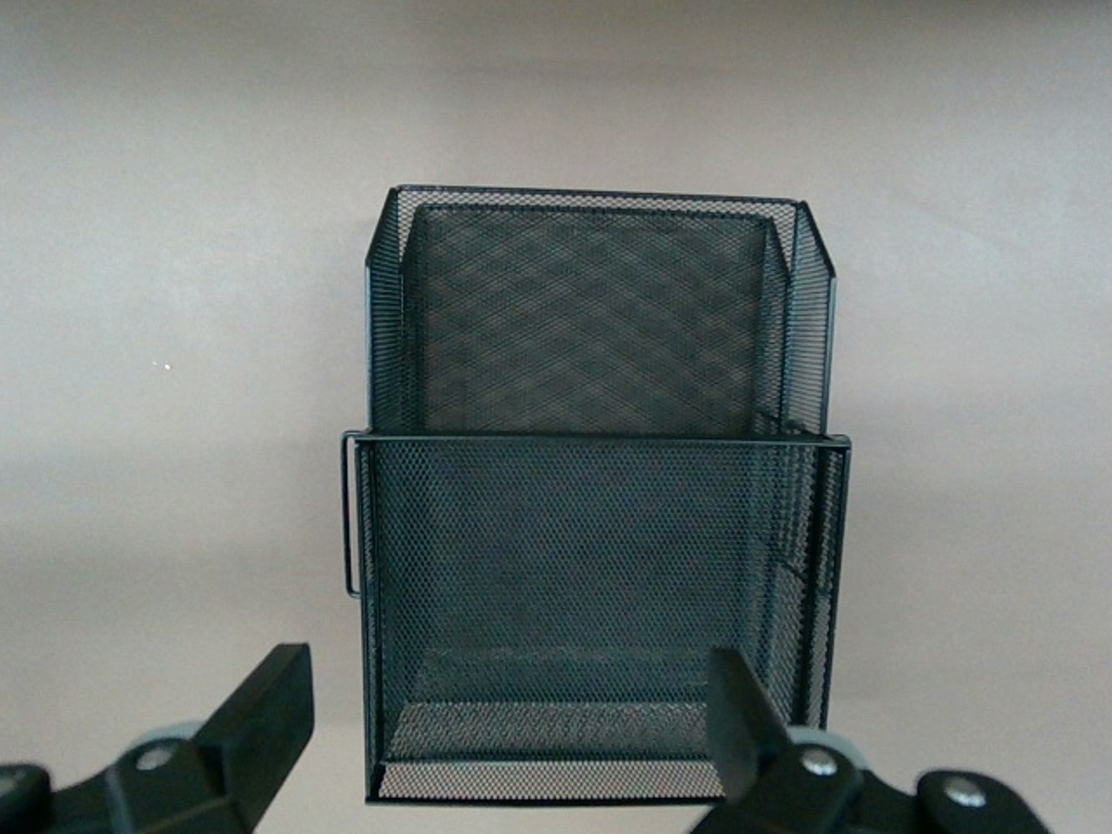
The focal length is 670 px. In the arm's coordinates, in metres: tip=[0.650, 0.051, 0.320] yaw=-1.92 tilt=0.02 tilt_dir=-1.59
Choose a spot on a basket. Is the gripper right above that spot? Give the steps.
Basket: at (589, 523)
Where the gripper would land: (531, 454)
Error right in the image ~ 0.041 m
Error up in the image ~ -0.049 m
Image right, in the arm's axes = (cos(yaw), sin(yaw)) = (cos(-1.92), sin(-1.92)) = (-0.342, -0.940)
Image up, in the arm's axes = (-sin(yaw), cos(yaw)) = (0.940, -0.342)
Move = error right * image right + error up * image up = 0.041 * (-0.342, -0.940) + (-0.049) * (0.940, -0.342) = (-0.060, -0.022) m
Target = tip + move = (0.650, 0.051) + (-0.060, -0.022) = (0.590, 0.029) m
Distance to move = sqrt((-0.060)**2 + (-0.022)**2) = 0.064 m
Lined up (within 0.02 m)? 0.064 >= 0.02, so no
